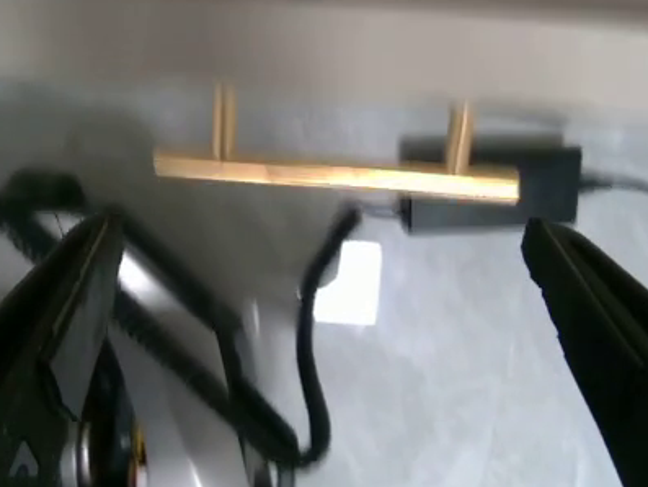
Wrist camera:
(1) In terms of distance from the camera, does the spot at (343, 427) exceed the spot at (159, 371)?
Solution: yes
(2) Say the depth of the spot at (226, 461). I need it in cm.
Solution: approximately 49.5 cm
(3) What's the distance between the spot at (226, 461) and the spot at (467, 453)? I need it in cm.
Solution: approximately 47.2 cm
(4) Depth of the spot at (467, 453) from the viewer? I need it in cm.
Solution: approximately 83.0 cm
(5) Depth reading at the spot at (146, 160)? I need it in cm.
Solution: approximately 65.0 cm
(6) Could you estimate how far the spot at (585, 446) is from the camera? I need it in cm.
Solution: approximately 83.7 cm
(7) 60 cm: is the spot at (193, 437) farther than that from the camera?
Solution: no
